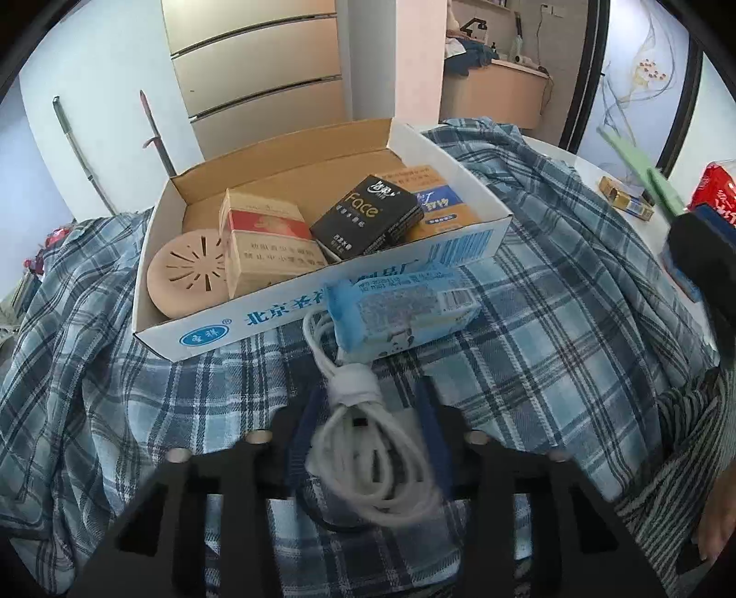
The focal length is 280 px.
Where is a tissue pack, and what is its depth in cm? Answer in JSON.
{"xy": [382, 316], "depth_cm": 12.2}
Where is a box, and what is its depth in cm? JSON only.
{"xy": [269, 244], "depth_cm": 14.3}
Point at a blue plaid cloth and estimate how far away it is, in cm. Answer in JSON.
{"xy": [581, 330], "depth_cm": 15.3}
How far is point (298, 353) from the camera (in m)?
0.151
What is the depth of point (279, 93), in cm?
66.8
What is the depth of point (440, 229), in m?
0.180
